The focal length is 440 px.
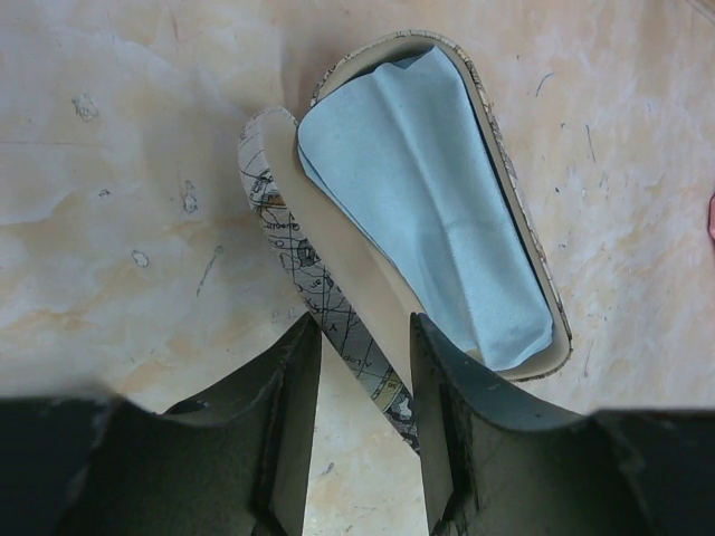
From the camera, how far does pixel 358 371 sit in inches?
5.29

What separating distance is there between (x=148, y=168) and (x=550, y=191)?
0.203 m

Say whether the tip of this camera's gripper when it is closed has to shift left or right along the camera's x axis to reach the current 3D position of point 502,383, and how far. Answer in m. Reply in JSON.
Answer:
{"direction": "right", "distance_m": 0.027}

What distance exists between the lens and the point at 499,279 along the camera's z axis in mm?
177

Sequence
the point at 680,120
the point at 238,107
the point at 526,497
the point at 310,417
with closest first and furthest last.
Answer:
1. the point at 526,497
2. the point at 310,417
3. the point at 238,107
4. the point at 680,120

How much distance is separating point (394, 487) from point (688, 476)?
212 millimetres

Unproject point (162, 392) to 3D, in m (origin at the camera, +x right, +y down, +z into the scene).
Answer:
(-0.070, 0.043, 0.152)

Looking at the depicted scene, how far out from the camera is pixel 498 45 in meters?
0.205

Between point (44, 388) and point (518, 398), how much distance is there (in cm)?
13.8

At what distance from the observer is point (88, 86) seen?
126 mm

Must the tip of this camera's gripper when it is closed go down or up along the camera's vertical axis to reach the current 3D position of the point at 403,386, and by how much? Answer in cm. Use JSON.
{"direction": "down", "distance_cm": 1.8}

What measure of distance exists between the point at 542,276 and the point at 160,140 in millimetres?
145

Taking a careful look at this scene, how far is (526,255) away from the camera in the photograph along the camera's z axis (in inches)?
6.50

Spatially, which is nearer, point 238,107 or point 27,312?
point 27,312

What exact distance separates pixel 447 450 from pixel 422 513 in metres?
0.182

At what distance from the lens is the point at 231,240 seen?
0.155 meters

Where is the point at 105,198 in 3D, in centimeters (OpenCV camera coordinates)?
(-7.9, -2.2, 13.3)

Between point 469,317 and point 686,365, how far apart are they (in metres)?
0.315

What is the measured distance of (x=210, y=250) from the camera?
5.99 inches

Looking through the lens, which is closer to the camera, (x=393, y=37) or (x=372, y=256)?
(x=393, y=37)

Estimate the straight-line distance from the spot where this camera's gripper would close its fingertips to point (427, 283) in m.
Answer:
0.052

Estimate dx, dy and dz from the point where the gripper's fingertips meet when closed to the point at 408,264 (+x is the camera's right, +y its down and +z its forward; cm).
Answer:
(1.8, -2.1, 3.7)

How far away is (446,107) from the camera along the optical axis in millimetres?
138

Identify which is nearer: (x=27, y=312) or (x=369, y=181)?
(x=27, y=312)

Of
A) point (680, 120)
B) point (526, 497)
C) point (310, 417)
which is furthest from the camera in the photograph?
point (680, 120)

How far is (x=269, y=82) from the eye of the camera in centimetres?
15.3

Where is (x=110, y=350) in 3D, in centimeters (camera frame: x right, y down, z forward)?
(-8.2, 2.6, 14.1)
